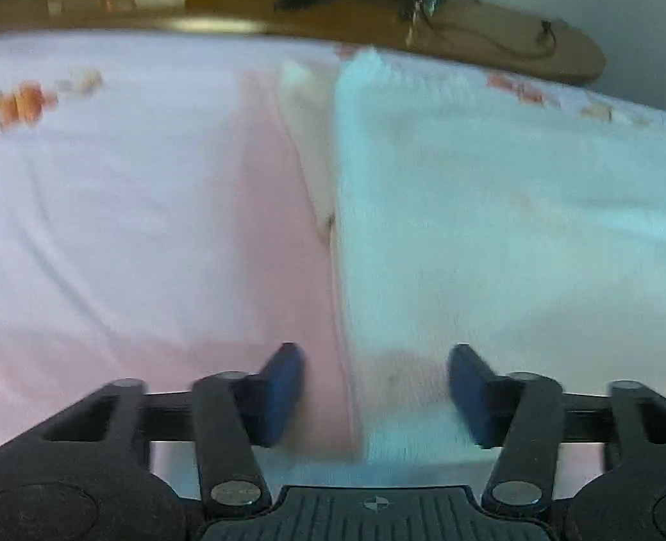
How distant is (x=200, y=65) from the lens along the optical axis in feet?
0.992

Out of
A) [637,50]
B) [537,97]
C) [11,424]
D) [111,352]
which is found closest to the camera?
[11,424]

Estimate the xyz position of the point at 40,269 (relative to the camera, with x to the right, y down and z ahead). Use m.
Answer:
(-0.116, 0.001, 0.166)

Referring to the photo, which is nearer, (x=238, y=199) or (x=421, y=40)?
(x=238, y=199)

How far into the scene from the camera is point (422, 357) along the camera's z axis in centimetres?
16.7

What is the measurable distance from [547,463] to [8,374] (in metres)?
0.158

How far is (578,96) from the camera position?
393 mm

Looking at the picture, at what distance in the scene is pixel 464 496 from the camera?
6.2 centimetres

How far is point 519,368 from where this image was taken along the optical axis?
0.562 feet

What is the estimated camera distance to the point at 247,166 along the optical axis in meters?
0.231

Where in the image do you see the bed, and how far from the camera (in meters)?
[89, 246], 0.179 meters

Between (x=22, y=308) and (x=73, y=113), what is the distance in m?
0.142

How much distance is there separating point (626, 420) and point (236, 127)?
9.25 inches

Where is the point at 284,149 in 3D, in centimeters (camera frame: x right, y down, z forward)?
(-2.6, -6.2, 24.5)

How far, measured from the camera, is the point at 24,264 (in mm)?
166

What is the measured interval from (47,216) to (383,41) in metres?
0.574

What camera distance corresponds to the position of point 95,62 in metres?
0.290

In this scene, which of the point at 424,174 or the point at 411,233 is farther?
the point at 424,174
